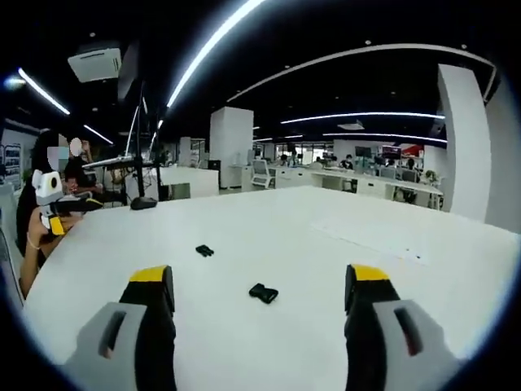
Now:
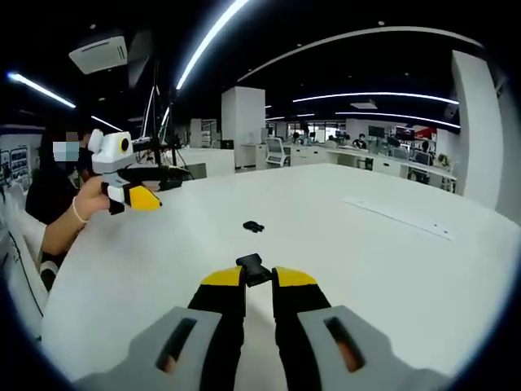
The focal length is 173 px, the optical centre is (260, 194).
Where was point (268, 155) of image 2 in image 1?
[253, 177]
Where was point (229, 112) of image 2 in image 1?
[217, 132]
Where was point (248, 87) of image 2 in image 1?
[237, 108]
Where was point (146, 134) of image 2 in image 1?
[129, 153]
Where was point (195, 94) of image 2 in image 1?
[185, 112]
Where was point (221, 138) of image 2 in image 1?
[208, 157]
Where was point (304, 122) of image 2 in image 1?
[291, 144]
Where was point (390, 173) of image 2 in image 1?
[374, 194]
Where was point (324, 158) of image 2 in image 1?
[309, 179]
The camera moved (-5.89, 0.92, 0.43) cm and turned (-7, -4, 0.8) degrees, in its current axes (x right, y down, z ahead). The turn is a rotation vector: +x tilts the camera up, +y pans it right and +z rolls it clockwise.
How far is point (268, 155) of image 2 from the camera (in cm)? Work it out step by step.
In image 1: (253, 177)
Lens distortion: small
Corrected for the turn = (253, 177) rotated by (7, 4, -0.8) degrees = (265, 155)
Shift in x = 265 - 268 = -3 px, too small to triangulate
Estimated depth ~ 348.9 cm
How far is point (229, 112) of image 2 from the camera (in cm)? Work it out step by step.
In image 1: (217, 132)
Lens distortion: too large to triangulate
Estimated depth ~ 462.5 cm
